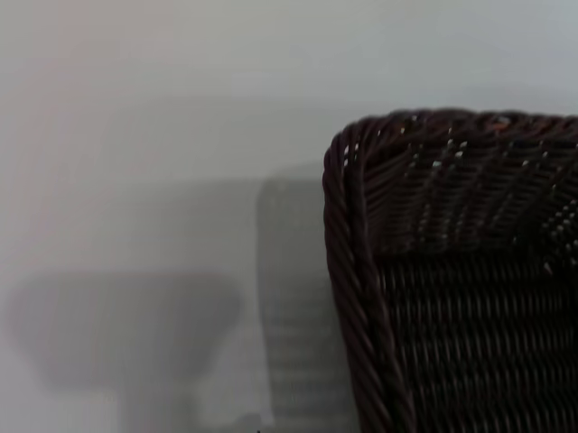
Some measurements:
Of the two, the point at x=136, y=72 and the point at x=313, y=306, which one is farther back? Answer in a sentence. -> It's the point at x=136, y=72.
Of the two, the point at x=213, y=384 and the point at x=201, y=197, which one is farther back? Answer in a sentence. -> It's the point at x=201, y=197.
Of the two, the point at x=575, y=277 and the point at x=229, y=281, which one is farther back? Answer in a sentence. -> It's the point at x=575, y=277.
How far does the camera sit from the point at x=506, y=365? Tell me briefly. -> About 12.3 in.
Can you measure the point at x=136, y=72 to the point at x=575, y=277? Tell me briefly. -> About 12.0 in.
From the point at x=313, y=306, how far is the point at x=201, y=197? Tell me briefly. -> Estimated: 3.5 in.
